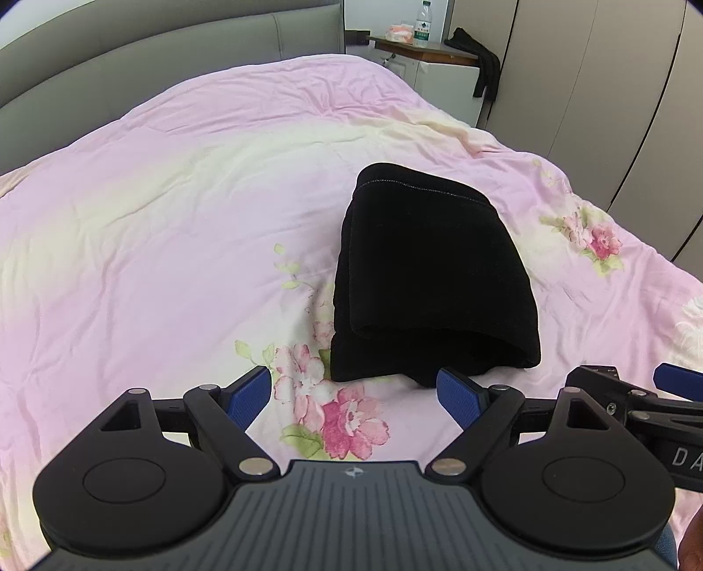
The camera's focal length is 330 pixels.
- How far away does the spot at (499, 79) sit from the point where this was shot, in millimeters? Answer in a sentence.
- Seen from the camera, the spot at (499, 79) lies at a depth of 1394 mm.
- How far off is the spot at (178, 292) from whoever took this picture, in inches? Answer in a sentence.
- The distance between the lens and the spot at (178, 292) is 14.3 in.
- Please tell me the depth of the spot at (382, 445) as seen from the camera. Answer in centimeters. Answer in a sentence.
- The spot at (382, 445) is at a depth of 26.0 cm.
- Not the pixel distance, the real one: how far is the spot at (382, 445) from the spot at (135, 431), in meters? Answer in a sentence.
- The Euclidean distance from the spot at (382, 445) to the spot at (135, 431) measures 0.234 m.
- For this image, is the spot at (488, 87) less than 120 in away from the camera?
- Yes
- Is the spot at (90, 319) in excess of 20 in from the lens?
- No
